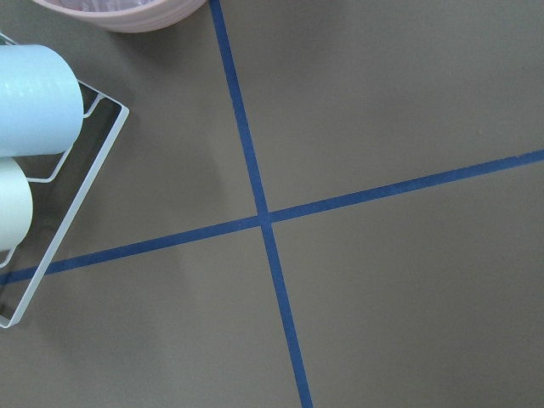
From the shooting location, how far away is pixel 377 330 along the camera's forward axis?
356 millimetres

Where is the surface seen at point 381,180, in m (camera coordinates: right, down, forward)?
(0.098, -0.023, 0.357)

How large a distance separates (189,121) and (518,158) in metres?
0.298

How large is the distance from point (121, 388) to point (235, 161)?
0.757ft

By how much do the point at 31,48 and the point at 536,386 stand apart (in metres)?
0.487

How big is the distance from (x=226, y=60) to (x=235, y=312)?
22.9cm

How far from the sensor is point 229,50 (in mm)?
360

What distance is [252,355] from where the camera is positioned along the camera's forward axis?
0.358m

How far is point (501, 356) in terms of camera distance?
354mm

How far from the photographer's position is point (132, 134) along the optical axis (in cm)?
36.1

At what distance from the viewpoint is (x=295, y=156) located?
1.176 ft

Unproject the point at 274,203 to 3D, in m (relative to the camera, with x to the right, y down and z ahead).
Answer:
(0.002, -0.002, 0.359)

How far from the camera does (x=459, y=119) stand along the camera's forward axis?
1.166ft

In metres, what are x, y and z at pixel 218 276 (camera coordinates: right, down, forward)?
(-0.049, 0.064, 0.359)

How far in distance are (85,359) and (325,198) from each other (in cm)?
26.4

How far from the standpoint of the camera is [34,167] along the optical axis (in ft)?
1.165

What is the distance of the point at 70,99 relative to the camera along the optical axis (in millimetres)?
260

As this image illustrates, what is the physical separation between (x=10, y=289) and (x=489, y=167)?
44.9cm
